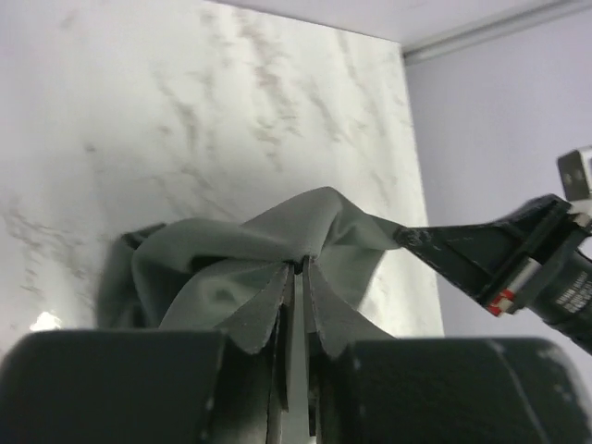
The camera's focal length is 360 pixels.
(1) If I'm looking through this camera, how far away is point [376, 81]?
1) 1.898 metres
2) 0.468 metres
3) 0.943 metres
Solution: 2)
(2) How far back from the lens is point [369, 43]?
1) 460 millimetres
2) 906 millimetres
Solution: 1)
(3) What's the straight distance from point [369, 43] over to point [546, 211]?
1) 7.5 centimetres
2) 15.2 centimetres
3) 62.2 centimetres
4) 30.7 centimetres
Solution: 4)
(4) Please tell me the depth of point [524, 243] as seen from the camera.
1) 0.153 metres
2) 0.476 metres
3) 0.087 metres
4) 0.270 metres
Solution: 4)
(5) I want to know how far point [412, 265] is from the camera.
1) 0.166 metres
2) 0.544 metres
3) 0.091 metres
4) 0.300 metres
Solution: 2)
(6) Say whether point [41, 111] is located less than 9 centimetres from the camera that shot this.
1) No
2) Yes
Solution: 1)
